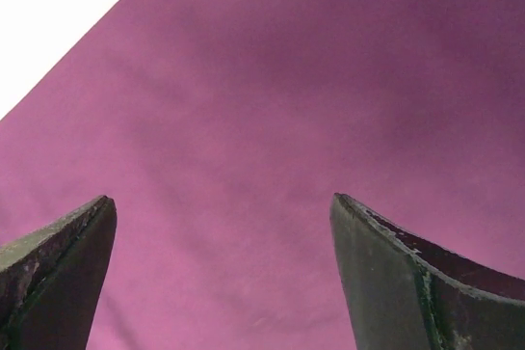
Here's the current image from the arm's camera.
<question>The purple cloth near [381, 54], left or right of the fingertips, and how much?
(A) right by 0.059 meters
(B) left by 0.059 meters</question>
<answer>A</answer>
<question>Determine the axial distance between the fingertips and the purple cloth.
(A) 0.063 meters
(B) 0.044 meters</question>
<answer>B</answer>
